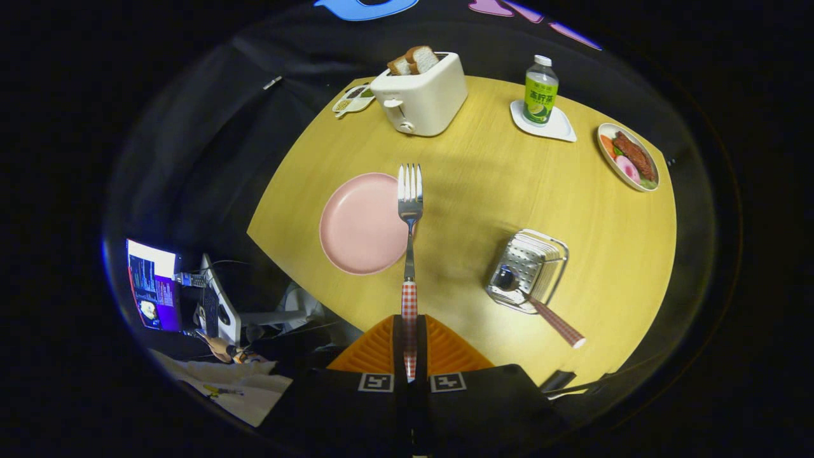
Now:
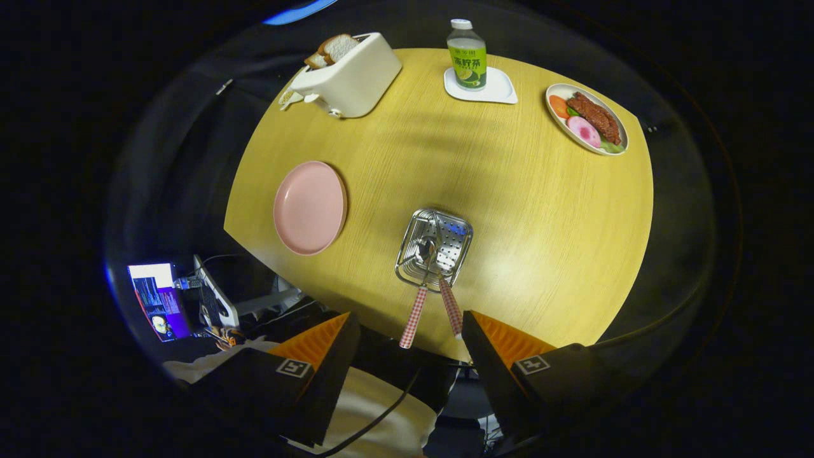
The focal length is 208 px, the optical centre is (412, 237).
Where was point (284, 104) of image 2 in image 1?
[339, 112]
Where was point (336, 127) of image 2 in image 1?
[401, 143]
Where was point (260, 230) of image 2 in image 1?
[294, 241]
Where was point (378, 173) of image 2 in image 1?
[451, 195]
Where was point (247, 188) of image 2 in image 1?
[284, 193]
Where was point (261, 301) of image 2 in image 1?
[264, 316]
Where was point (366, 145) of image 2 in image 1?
[437, 166]
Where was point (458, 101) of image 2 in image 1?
[526, 134]
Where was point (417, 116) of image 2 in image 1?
[489, 145]
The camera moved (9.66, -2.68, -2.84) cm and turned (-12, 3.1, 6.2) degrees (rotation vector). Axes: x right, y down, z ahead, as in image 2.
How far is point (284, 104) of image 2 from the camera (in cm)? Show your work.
Same point in image 1: (339, 112)
Lens distortion: too large to triangulate
Estimated depth ≈ 41.7 cm
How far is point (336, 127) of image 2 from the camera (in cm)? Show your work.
Same point in image 1: (401, 143)
Lens distortion: too large to triangulate
Estimated depth ≈ 38.1 cm
